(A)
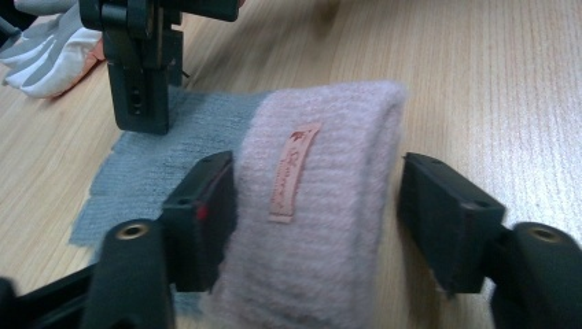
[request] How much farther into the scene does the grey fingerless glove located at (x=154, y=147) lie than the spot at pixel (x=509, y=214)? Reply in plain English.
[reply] The front-to-back separation from the spot at pixel (x=509, y=214) back to the grey fingerless glove located at (x=154, y=147) is 7.1 cm.
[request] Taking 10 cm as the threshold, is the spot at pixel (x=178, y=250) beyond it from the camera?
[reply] no
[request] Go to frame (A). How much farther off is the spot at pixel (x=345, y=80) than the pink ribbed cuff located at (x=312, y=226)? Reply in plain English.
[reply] The depth gap between the pink ribbed cuff located at (x=312, y=226) and the farther spot at pixel (x=345, y=80) is 6.0 cm.
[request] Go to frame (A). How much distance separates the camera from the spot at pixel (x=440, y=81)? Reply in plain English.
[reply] In camera coordinates, the spot at pixel (x=440, y=81) has a depth of 12.5 cm.
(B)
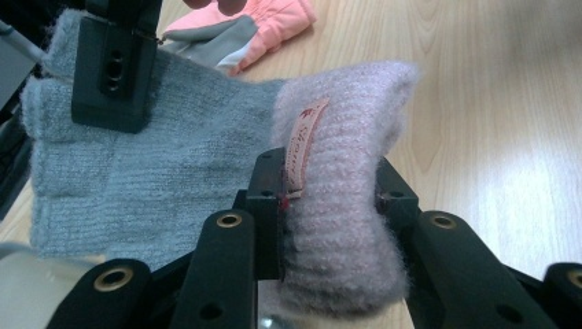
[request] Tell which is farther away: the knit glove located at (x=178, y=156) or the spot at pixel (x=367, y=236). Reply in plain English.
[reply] Out of the knit glove located at (x=178, y=156) and the spot at pixel (x=367, y=236), the one further from the camera is the knit glove located at (x=178, y=156).
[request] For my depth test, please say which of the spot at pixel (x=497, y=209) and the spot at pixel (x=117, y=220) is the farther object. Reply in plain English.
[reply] For the spot at pixel (x=497, y=209) versus the spot at pixel (x=117, y=220), the deeper object is the spot at pixel (x=497, y=209).
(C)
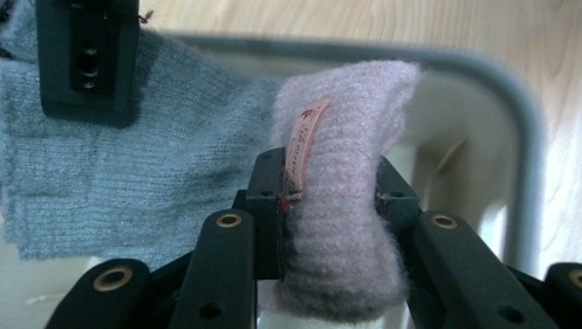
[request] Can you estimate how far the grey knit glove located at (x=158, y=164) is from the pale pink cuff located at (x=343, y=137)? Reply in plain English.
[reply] As the crow flies, the pale pink cuff located at (x=343, y=137) to the grey knit glove located at (x=158, y=164) is 7.2 cm.
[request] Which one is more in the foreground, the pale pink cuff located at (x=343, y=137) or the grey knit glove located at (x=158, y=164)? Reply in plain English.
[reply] Comparing how far the pale pink cuff located at (x=343, y=137) and the grey knit glove located at (x=158, y=164) are from the camera, the nearer is the pale pink cuff.
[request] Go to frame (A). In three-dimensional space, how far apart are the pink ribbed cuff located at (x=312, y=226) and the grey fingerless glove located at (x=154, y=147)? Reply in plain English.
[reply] Measured in 3D, the distance from the pink ribbed cuff located at (x=312, y=226) to the grey fingerless glove located at (x=154, y=147) is 11.5 cm.
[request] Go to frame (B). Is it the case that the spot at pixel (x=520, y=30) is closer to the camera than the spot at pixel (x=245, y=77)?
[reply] yes
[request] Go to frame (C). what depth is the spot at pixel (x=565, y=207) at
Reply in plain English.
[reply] The depth of the spot at pixel (x=565, y=207) is 17.0 cm.
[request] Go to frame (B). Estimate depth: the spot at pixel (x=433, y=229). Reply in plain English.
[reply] The z-distance from the camera to the spot at pixel (x=433, y=229) is 6.8 cm.
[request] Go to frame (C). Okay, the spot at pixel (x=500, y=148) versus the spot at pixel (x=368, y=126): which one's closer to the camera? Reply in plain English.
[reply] Comparing the spot at pixel (x=500, y=148) with the spot at pixel (x=368, y=126), the nearer to the camera is the spot at pixel (x=368, y=126).
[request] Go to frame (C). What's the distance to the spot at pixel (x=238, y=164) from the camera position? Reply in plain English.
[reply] The z-distance from the camera to the spot at pixel (x=238, y=164) is 12.1 cm.
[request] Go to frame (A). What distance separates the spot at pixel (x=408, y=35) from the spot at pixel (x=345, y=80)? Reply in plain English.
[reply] The spot at pixel (x=408, y=35) and the spot at pixel (x=345, y=80) are 3.8 cm apart.
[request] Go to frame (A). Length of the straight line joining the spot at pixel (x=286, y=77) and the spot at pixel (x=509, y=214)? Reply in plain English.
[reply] Taking depth into account, the spot at pixel (x=286, y=77) and the spot at pixel (x=509, y=214) are 11.9 cm apart.
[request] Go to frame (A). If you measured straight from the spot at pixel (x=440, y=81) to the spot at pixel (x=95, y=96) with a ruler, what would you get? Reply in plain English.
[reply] From the spot at pixel (x=440, y=81) to the spot at pixel (x=95, y=96) it is 25.1 cm.
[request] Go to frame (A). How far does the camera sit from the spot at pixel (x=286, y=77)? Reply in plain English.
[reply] Relative to the camera, the spot at pixel (x=286, y=77) sits at a depth of 16.3 cm.
